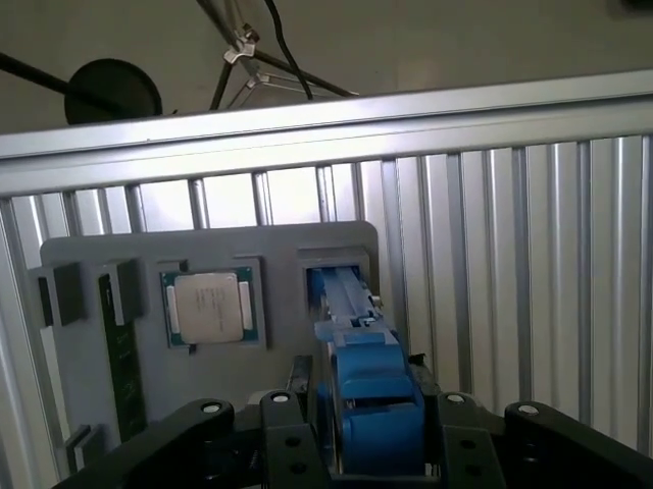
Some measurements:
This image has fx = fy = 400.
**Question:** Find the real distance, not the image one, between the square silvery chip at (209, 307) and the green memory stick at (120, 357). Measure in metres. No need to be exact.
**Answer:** 0.06 metres

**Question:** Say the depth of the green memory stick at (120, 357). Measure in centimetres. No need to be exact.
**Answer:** 24 centimetres

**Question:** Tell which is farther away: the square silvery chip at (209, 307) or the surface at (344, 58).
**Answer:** The surface at (344, 58)

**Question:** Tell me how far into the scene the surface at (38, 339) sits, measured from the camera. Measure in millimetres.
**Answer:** 260 millimetres

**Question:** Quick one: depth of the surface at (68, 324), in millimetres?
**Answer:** 250 millimetres

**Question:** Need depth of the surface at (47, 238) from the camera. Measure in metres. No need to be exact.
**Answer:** 0.25 metres

